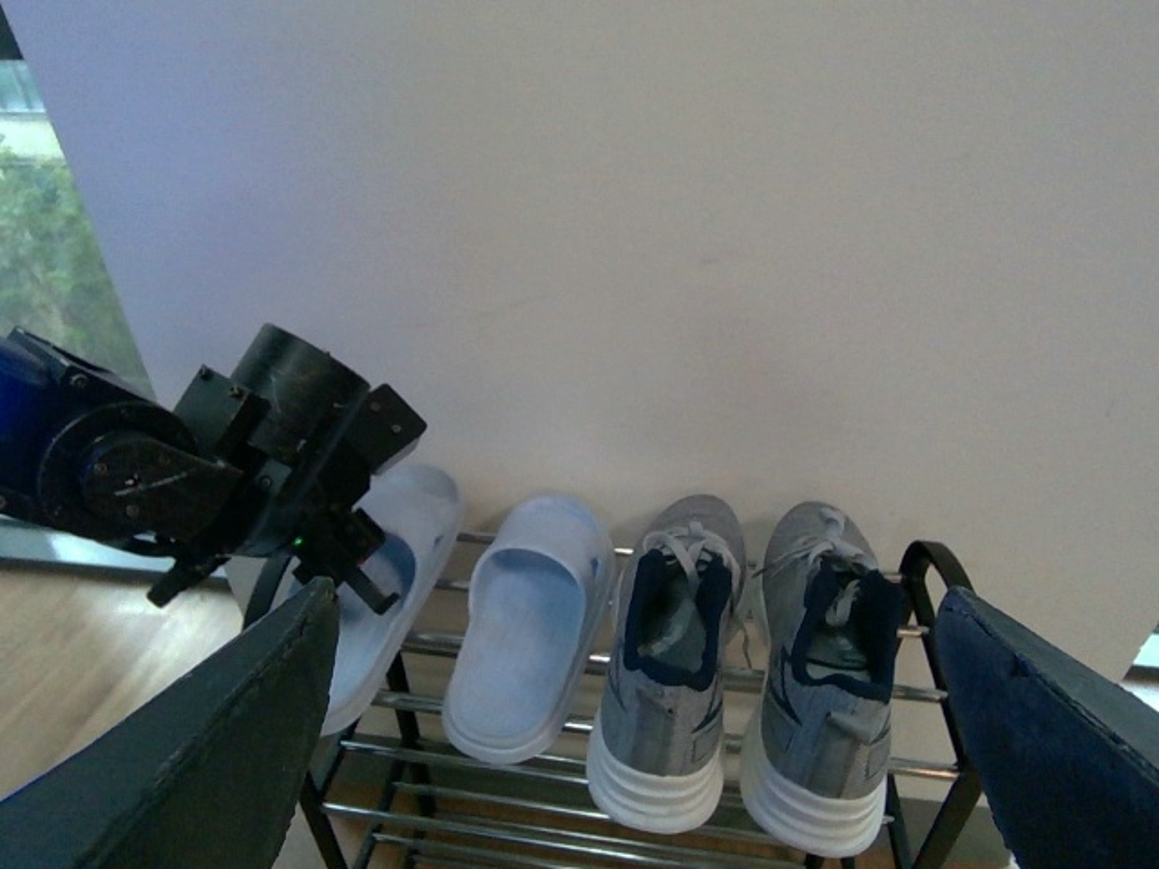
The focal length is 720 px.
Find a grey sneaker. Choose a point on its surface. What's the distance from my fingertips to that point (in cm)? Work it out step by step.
Where the fingertips would meet: pixel (636, 605), depth ≈ 10.0 cm
Grey sneaker: pixel (654, 746), depth ≈ 39.5 cm
Forward = object depth − fingertip depth = 39.5 − 10.0 = 29.5 cm
Right of the fingertips ≈ 3.3 cm
Down from the fingertips ≈ 14.4 cm
Straight-line distance = √(forward² + right² + down²) = √(29.5² + 3.3² + 14.4²) = 33.0 cm
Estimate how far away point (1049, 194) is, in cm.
45.3
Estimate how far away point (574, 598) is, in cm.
52.8
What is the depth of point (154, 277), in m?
0.58
